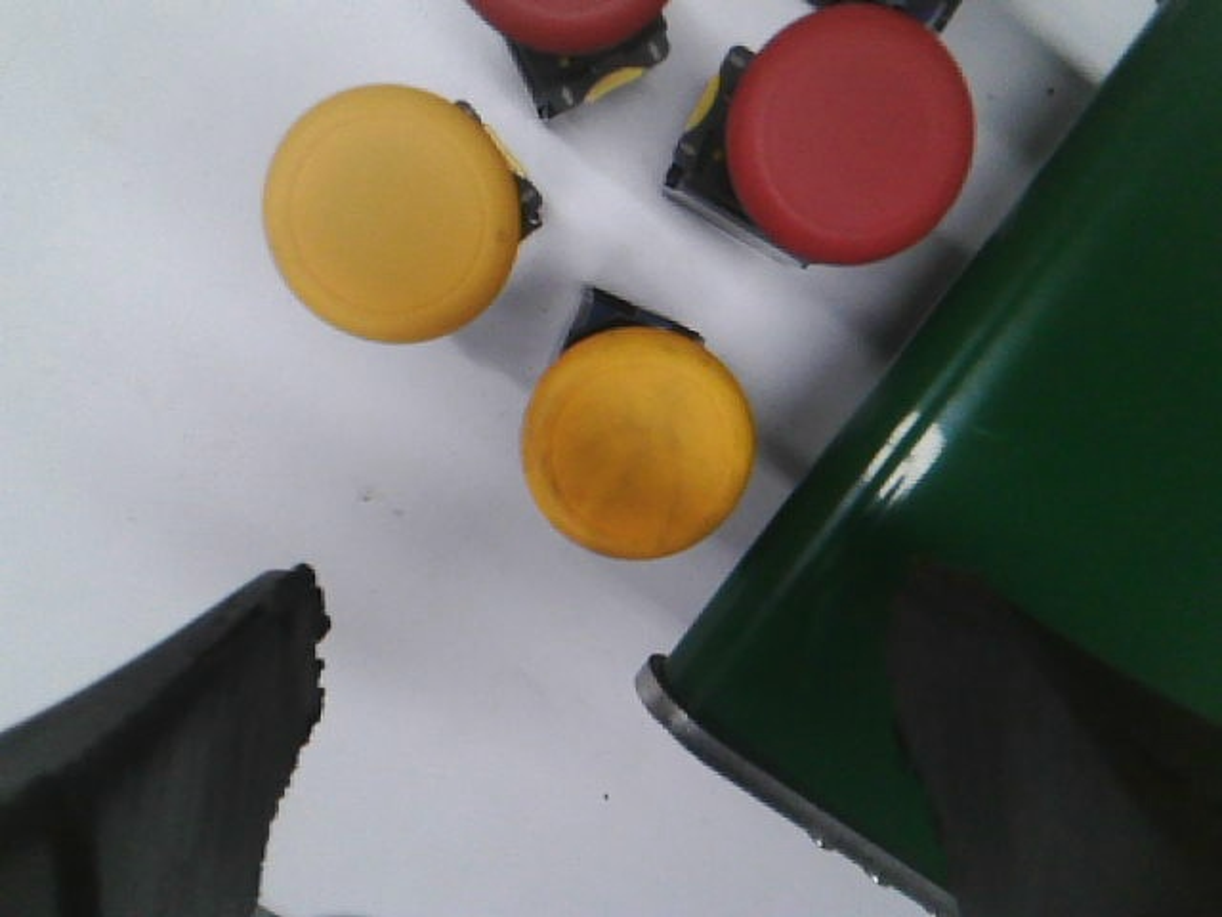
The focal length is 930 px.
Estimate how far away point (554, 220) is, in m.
0.22
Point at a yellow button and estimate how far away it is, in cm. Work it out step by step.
Location: (392, 218)
Opposite edges: (392, 86), (392, 341)
Apparent size = 341 − 86 = 255 px
Actual size ≈ 3.7 cm
Distance = focal length × actual size ÷ apparent size = 930 × 3.7 ÷ 255 = 13.5 cm
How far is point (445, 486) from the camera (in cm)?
22.5
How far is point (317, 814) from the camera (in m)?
0.24
